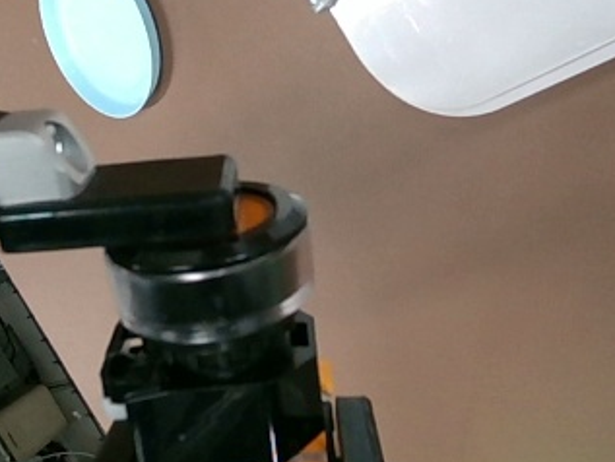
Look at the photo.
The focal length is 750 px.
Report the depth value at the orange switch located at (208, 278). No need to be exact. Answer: Looks like 5 in.
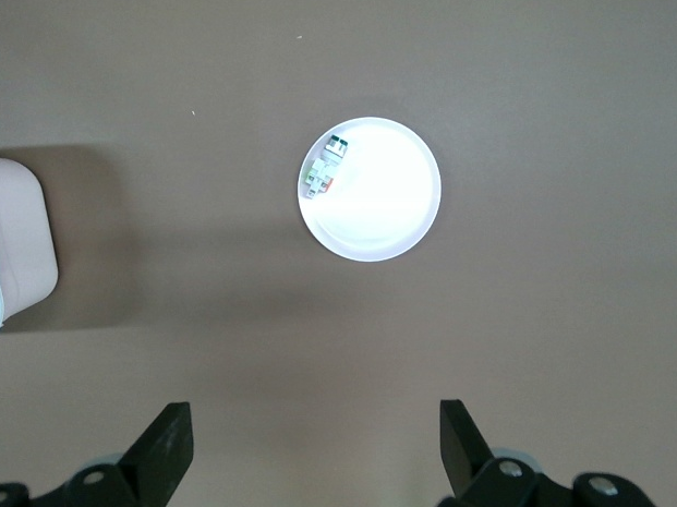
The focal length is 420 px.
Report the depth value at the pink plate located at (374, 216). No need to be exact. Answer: Looks like 22 in.
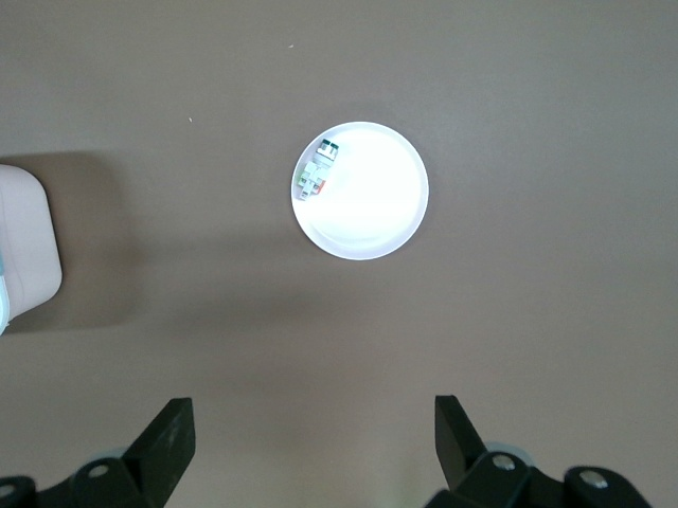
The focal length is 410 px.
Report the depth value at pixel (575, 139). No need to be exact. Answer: Looks like 22 in.
